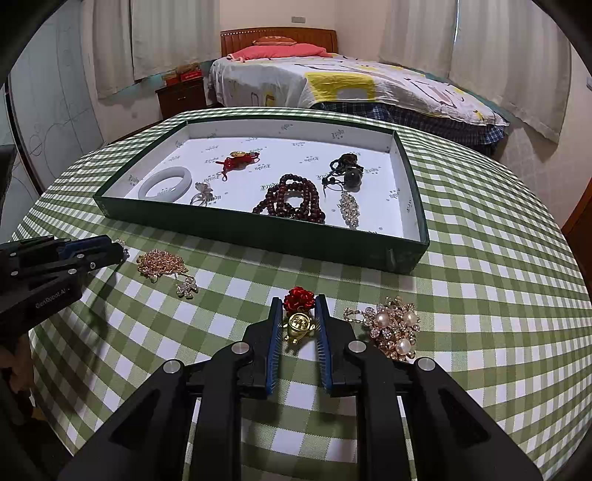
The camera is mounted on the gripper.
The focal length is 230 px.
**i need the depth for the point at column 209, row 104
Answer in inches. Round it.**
Somewhere near 74 inches.

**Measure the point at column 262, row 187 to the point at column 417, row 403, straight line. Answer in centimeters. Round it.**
It comes to 21 centimeters.

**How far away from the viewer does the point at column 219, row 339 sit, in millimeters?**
I'd estimate 124 millimeters.

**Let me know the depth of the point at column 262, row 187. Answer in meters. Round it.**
Somewhere near 0.22 meters.

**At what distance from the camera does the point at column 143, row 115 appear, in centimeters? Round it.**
170 centimeters.

